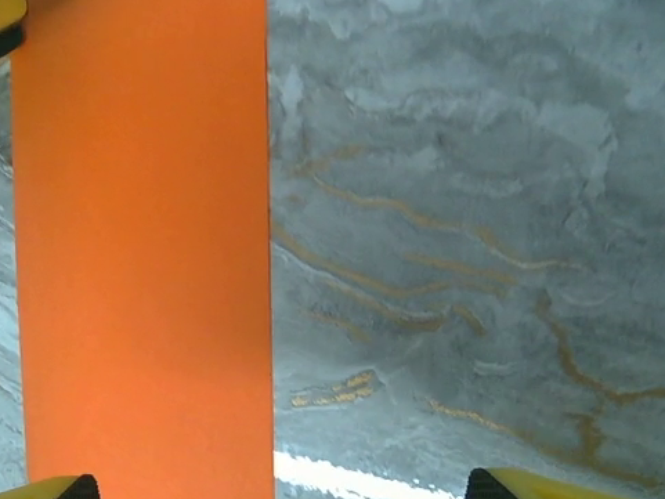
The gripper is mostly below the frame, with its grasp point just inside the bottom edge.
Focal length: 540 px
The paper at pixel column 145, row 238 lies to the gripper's left.
